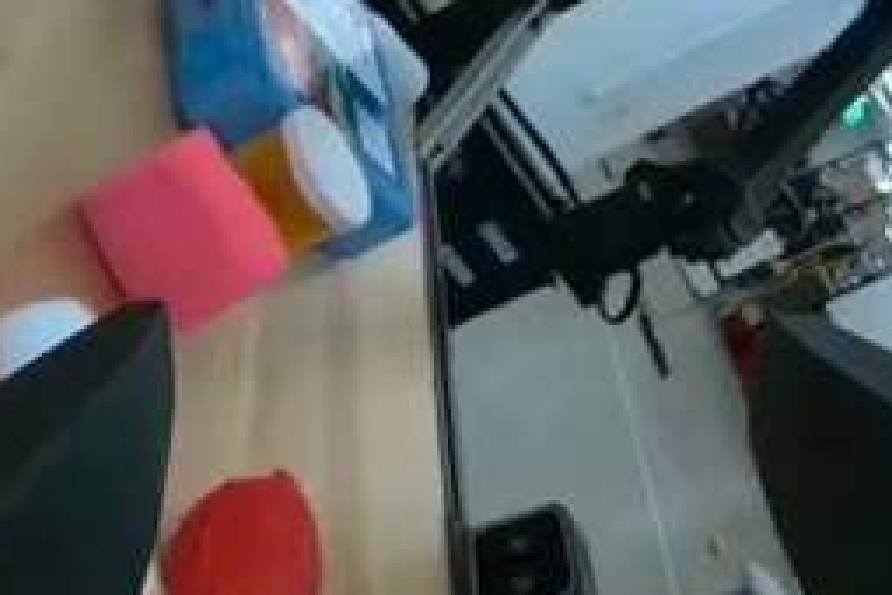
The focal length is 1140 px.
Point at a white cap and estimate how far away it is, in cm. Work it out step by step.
Pixel: (323, 162)
Edges: (295, 114), (359, 226)
Size in the image = √((359 − 295)² + (226 − 114)²) = 129 px
Real size ≈ 4.9 cm
Depth = focal length × real size / size in the image = 1140 × 4.9 / 129 = 43.3 cm
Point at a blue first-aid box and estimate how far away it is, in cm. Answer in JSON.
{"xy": [267, 57], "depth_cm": 47.5}
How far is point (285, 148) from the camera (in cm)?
41.3
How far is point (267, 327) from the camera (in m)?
0.431
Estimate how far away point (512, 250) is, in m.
0.992
